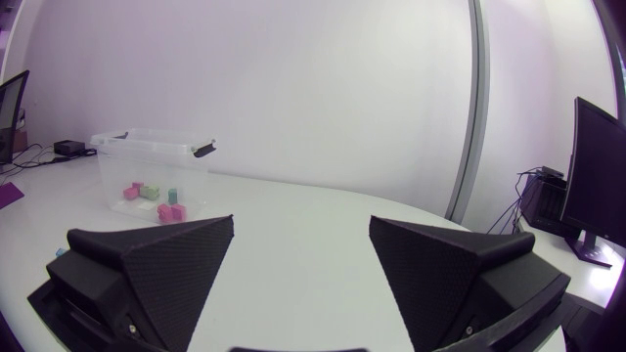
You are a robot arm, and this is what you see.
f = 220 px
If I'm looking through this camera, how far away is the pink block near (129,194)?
368 mm.
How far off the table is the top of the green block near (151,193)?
83 mm.
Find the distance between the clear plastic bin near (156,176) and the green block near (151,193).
40 mm.
